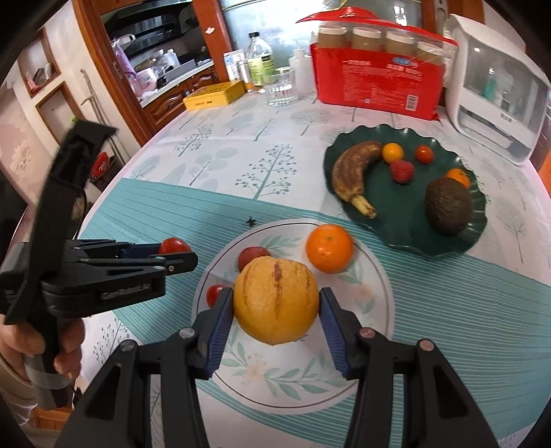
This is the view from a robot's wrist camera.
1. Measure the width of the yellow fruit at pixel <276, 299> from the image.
4.5 centimetres
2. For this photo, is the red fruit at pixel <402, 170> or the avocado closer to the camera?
The avocado
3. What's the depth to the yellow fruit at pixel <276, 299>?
9.7 centimetres
